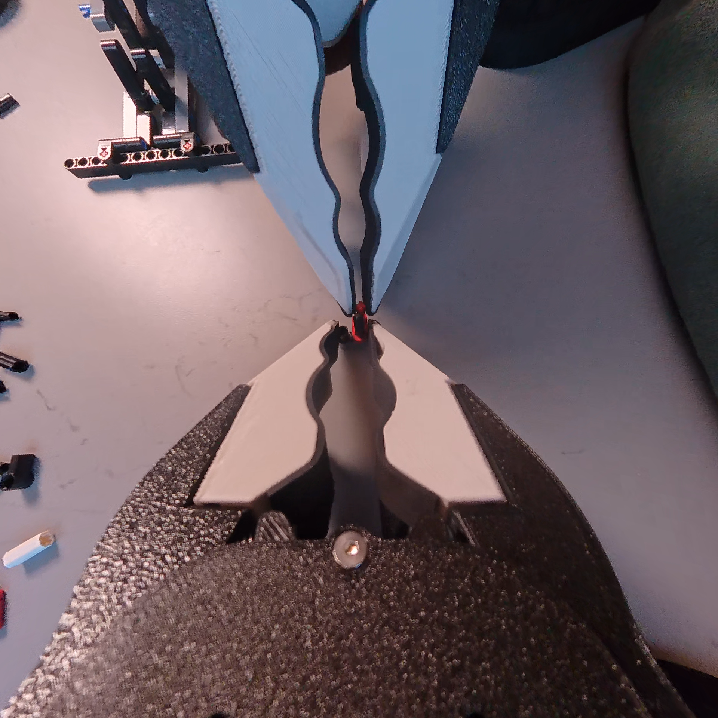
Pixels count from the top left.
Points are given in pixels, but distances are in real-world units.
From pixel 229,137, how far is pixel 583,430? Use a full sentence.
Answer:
distance from pixel 229,137 to pixel 583,430 is roughly 183 mm
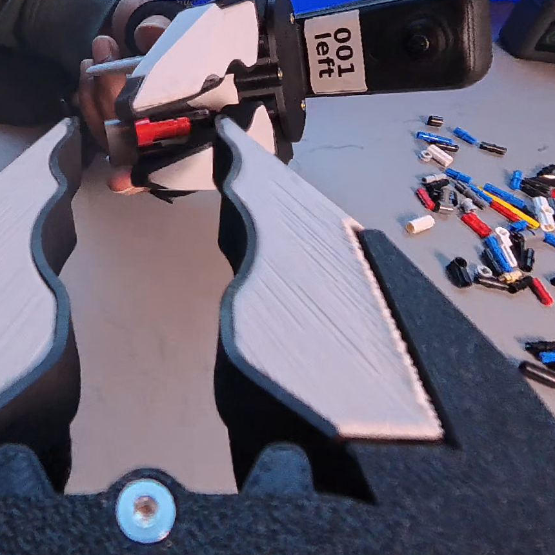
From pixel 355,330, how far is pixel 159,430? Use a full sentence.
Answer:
distance from pixel 355,330 to pixel 159,430 is roughly 163 mm
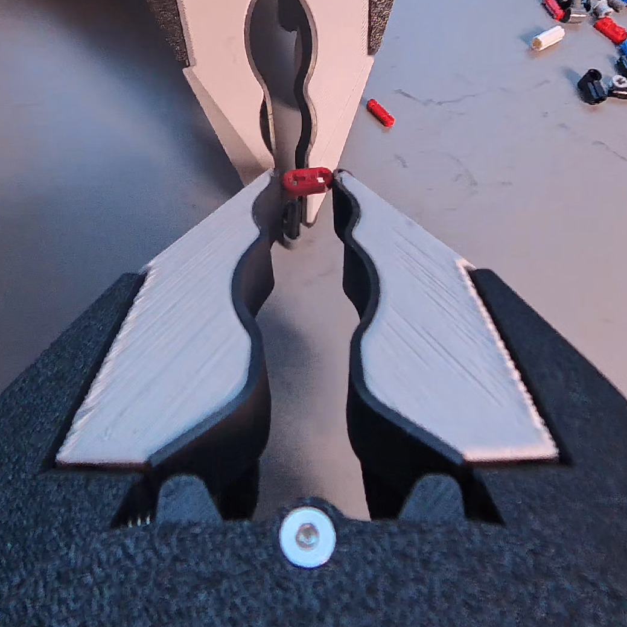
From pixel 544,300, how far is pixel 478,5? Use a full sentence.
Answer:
distance from pixel 544,300 to pixel 478,5 is roughly 164 mm
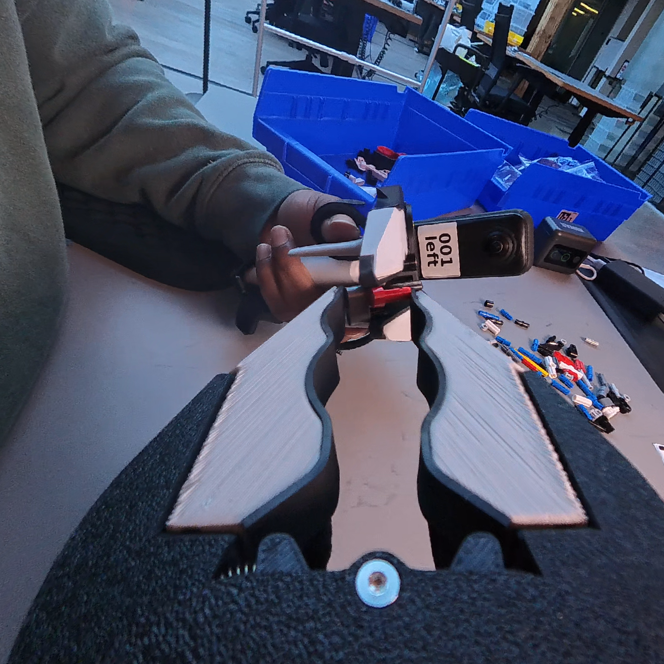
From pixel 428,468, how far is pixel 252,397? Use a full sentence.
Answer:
distance from pixel 428,468 to pixel 252,397 is roughly 42 mm
